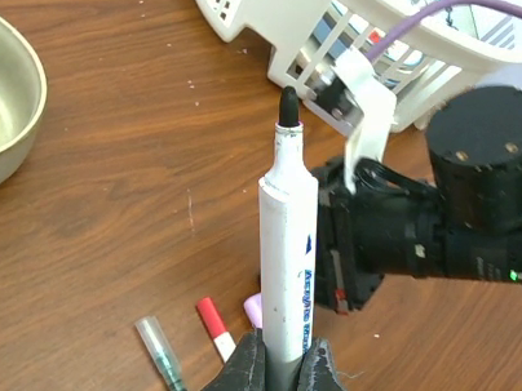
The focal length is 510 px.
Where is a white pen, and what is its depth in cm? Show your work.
Position in the image: (287, 260)
Opposite edges: (260, 272), (314, 272)
Size in pixels = 314 - 260 = 54 px
Real size ≈ 1.2 cm
Distance from the camera = focal length · real size / size in pixels = 510 · 1.2 / 54 = 11.3 cm
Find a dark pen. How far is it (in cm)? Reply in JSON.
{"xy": [160, 356], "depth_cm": 34.0}
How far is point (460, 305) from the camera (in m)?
0.528
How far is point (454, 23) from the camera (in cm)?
54.0
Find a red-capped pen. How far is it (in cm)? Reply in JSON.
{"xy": [212, 321], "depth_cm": 37.0}
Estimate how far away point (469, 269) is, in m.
0.302
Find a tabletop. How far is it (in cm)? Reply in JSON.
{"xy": [87, 247], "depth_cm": 35.6}
